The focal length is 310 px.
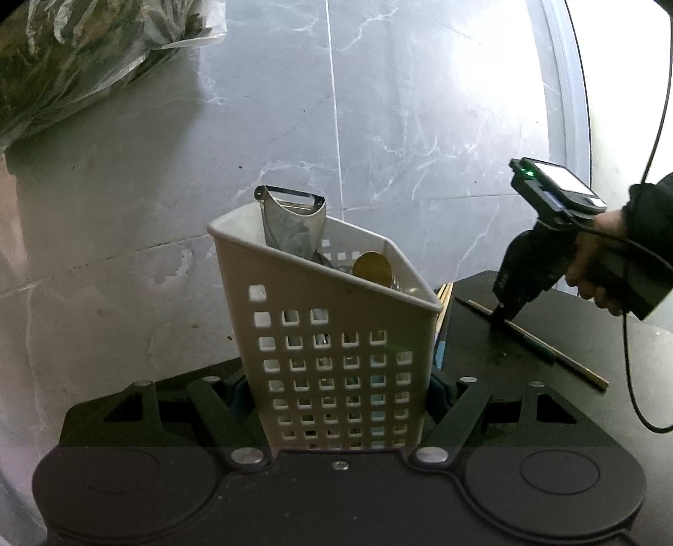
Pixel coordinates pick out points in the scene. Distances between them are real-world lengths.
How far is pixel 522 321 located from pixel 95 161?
0.512m

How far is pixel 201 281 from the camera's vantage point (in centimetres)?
29.5

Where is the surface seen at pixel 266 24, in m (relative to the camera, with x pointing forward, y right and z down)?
(0.244, -0.079, -0.282)

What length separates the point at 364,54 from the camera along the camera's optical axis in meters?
0.312

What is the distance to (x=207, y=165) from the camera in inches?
10.52

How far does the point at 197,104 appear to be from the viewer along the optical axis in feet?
0.795

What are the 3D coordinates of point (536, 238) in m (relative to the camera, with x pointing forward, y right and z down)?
(0.232, 0.170, -0.041)

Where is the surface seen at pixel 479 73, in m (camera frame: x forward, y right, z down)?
(0.418, 0.245, -0.372)

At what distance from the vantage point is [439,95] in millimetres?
388

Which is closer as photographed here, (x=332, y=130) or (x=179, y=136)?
(x=179, y=136)

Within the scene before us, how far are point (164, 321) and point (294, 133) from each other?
0.778 ft

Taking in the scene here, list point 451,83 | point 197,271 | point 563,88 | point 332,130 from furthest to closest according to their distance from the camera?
1. point 563,88
2. point 451,83
3. point 332,130
4. point 197,271

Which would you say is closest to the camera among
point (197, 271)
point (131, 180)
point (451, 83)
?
point (131, 180)

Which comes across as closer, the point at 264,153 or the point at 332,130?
the point at 264,153

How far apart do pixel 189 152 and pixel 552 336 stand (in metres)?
0.448

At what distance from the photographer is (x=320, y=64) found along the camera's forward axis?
0.292 meters

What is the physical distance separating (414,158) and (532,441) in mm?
402

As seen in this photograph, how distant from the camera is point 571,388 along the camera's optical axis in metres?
0.228

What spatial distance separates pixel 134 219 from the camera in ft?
0.796

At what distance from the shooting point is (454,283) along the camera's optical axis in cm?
49.5

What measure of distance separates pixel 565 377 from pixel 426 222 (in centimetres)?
28.2

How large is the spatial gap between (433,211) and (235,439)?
1.412 ft

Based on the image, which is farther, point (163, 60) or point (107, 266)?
point (107, 266)
